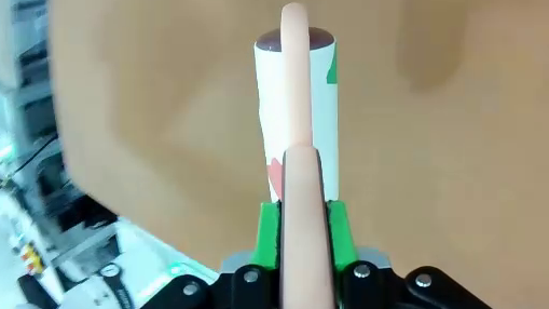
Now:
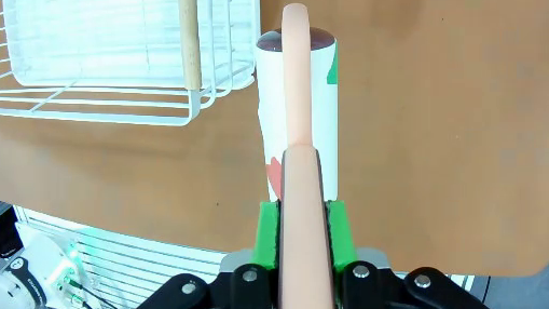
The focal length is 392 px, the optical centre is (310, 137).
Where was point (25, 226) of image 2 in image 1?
[127, 230]
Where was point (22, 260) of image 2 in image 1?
[116, 268]
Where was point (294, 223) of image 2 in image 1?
moved
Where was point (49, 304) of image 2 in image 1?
out of view
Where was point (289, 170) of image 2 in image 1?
moved
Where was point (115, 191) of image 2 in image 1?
[247, 248]
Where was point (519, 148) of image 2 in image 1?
out of view
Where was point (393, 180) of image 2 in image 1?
out of view
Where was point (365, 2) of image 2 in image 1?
out of view
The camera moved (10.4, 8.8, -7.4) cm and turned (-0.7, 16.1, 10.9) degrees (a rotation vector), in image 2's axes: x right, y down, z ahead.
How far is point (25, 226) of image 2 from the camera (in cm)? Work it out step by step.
Same point in image 1: (127, 230)
Lens distortion: too large to triangulate
Depth by eye ~ 77.0 cm
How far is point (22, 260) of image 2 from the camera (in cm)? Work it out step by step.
Same point in image 1: (116, 268)
Lens distortion: too large to triangulate
Depth by eye ~ 68.8 cm
